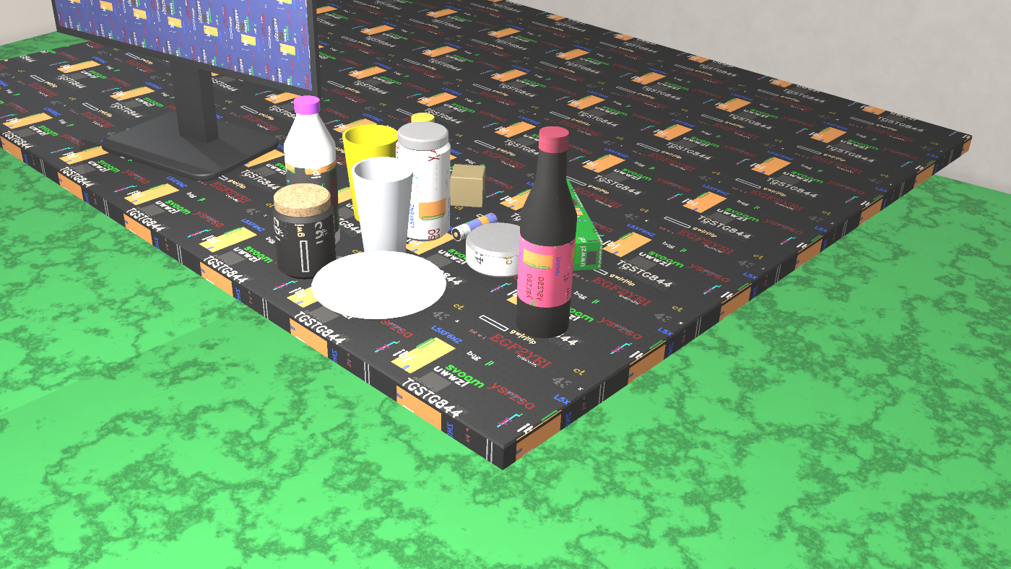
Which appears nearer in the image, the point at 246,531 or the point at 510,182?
the point at 510,182

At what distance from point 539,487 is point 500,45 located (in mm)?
854

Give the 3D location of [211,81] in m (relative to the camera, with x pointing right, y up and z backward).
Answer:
(-0.429, 0.296, -1.524)

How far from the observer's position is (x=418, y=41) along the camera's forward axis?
2.036m

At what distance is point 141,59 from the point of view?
1891 mm

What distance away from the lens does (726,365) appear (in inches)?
92.36

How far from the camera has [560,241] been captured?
1092mm

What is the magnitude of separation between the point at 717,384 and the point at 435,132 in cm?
120.9

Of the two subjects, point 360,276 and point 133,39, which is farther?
point 133,39

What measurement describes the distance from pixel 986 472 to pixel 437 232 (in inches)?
52.64

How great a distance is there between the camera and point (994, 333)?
8.199 feet

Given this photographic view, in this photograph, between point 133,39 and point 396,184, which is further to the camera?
point 133,39

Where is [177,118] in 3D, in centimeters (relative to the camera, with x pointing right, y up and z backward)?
(-49.0, 24.9, -156.1)

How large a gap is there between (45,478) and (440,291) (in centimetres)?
114.9

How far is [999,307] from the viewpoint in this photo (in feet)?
8.544

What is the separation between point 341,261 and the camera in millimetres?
1241

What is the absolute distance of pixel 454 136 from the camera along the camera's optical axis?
1634 mm

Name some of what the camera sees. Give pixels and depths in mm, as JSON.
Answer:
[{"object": "battery", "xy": [472, 224], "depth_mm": 1341}, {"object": "monitor", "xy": [196, 52], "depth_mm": 1466}]
